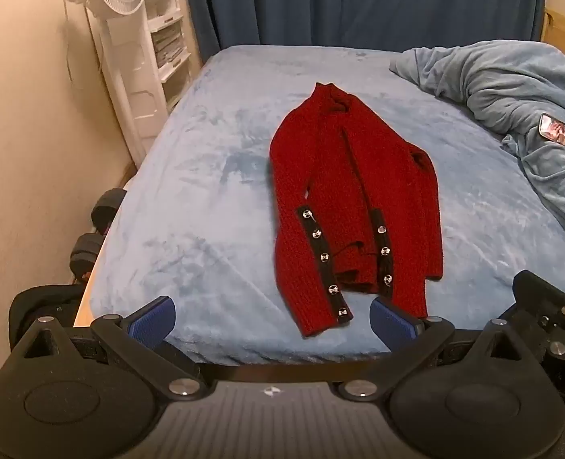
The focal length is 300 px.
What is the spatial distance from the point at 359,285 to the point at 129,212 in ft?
1.45

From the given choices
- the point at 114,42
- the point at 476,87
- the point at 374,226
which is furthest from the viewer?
the point at 114,42

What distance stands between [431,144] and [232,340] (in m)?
0.66

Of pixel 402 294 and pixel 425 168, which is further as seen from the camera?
pixel 425 168

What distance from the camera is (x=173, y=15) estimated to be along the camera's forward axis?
1.07 m

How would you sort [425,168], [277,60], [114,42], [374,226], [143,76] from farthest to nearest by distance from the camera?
[277,60] → [143,76] → [114,42] → [425,168] → [374,226]

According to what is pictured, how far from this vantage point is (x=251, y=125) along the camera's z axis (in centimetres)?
73.9

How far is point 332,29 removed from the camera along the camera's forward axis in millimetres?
1281

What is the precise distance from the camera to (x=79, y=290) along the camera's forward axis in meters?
0.56

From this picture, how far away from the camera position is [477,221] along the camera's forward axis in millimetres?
500

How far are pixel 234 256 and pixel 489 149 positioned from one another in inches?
29.75

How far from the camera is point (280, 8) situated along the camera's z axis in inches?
46.64

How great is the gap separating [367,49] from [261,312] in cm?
150.1

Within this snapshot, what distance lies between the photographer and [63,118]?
779mm

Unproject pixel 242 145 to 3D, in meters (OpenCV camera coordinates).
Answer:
(-0.093, -0.194, 0.670)

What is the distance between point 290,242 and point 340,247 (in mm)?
73

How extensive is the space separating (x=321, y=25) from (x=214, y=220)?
132.8 cm

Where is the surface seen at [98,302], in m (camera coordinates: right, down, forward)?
(-0.280, 0.114, 0.383)

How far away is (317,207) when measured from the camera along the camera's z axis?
0.48 m

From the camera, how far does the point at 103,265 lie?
0.44 meters

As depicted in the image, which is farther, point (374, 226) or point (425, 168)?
point (425, 168)

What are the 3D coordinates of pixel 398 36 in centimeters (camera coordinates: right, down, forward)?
(62.2, -101.3, 124.3)

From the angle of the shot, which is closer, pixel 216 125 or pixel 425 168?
pixel 425 168
